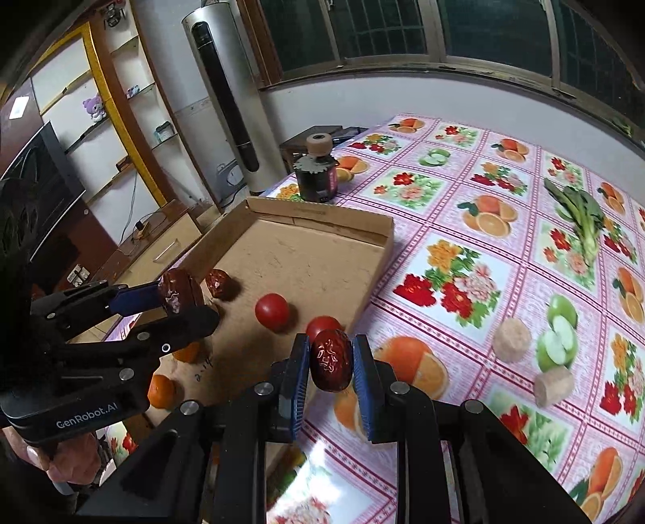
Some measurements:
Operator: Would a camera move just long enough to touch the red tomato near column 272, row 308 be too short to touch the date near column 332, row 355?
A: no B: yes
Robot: A: no
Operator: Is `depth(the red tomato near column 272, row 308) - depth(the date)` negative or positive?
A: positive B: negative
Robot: A: positive
